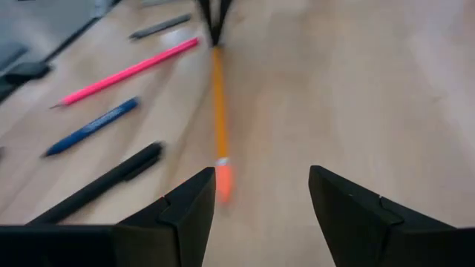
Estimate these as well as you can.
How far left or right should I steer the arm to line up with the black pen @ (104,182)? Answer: 10.4 cm left, more or less.
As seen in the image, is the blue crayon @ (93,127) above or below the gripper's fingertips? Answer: In the image, the blue crayon @ (93,127) is above the gripper's fingertips.
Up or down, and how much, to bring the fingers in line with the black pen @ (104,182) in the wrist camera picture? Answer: About 3.3 cm down.
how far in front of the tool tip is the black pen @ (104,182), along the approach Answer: About 4.7 cm along the axis.
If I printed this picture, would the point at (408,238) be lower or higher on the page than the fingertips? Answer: The point at (408,238) is lower in the picture.
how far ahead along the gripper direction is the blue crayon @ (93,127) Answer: Estimated 9.9 cm.
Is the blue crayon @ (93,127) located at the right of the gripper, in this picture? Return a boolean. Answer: False
